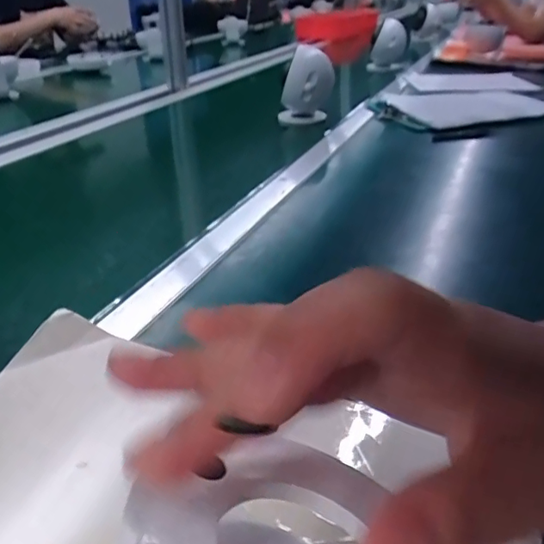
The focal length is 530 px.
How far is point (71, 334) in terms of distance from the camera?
1.296 feet

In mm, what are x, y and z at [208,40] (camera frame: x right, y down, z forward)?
(-224, -823, 1871)

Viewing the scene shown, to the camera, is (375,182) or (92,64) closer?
(375,182)

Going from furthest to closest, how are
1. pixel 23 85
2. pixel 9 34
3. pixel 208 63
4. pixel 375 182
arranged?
1. pixel 208 63
2. pixel 9 34
3. pixel 23 85
4. pixel 375 182

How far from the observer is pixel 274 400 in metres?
0.095

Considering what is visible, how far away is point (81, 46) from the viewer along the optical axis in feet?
5.841

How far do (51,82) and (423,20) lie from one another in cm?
131.3

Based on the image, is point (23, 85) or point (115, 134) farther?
point (115, 134)

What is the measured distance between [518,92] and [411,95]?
0.241m

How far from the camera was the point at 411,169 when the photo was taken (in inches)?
30.65

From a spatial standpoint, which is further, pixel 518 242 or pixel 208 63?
pixel 208 63

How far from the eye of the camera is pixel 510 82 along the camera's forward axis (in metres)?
1.190

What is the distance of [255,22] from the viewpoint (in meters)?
2.121

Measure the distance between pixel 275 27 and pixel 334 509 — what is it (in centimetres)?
225.3

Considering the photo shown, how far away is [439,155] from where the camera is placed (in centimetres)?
80.4

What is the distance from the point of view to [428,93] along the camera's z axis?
1.247 metres

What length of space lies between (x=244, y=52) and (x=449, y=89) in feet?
3.091

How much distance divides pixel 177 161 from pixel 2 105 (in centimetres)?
39.3

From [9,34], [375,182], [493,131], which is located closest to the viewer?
[375,182]

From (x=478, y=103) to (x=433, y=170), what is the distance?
0.655m

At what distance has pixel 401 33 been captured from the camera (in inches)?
51.74

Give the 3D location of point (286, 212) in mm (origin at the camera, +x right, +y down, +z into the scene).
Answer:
(17, -72, 633)

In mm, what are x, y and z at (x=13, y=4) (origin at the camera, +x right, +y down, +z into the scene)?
(-762, -788, 1554)
